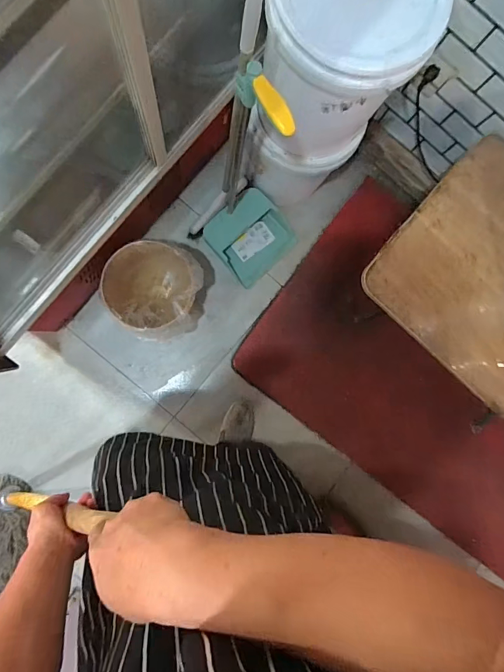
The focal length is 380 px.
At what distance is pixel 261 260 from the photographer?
1381 millimetres

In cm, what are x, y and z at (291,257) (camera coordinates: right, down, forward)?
(14.5, -29.3, 141.9)

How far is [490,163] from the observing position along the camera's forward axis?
1009mm

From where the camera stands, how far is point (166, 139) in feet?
3.645

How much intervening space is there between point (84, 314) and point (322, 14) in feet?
3.566

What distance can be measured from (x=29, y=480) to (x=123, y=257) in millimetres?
808

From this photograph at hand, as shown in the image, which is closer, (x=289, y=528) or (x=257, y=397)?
(x=289, y=528)

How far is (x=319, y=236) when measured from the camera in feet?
4.679

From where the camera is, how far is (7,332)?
90.3cm

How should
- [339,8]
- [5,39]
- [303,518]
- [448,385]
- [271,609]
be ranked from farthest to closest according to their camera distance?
[448,385], [339,8], [303,518], [5,39], [271,609]

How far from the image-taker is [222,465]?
2.281 ft

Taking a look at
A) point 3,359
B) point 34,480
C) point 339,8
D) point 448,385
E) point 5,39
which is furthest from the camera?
point 448,385

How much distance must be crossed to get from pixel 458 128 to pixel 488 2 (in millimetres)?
326

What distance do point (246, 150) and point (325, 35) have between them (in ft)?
1.772

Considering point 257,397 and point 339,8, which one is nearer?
point 339,8

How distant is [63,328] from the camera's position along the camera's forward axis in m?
1.306

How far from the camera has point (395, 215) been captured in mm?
1419

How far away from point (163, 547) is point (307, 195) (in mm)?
1286

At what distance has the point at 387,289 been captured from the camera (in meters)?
0.968

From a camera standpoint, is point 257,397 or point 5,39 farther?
point 257,397

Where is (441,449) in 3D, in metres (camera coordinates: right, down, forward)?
(0.738, 0.441, 1.543)

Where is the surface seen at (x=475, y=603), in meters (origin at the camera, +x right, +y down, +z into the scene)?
(0.140, 0.167, 0.253)

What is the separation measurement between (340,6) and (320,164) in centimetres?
39.9
